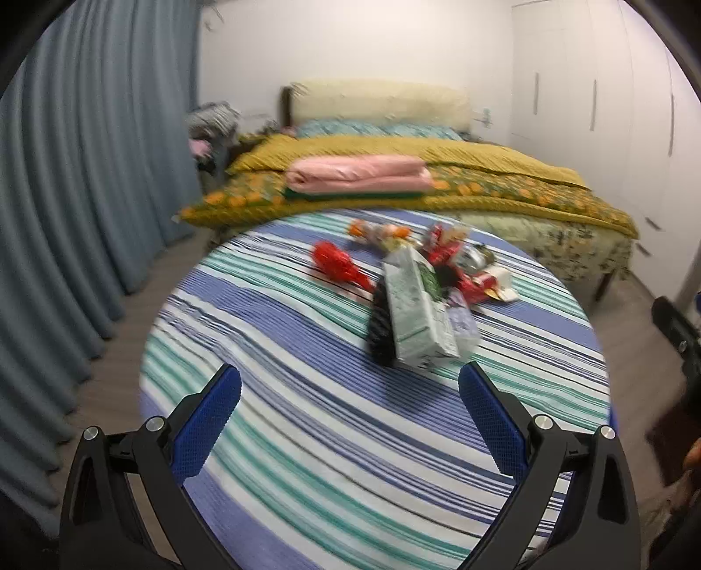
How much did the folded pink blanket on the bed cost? Can't tell from the photo.
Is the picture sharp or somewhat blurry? The picture is somewhat blurry and soft in its details.
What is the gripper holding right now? Nothing; its jaws are open and empty.
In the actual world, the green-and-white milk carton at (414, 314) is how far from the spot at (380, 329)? 46 millimetres
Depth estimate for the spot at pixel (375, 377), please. 263 millimetres
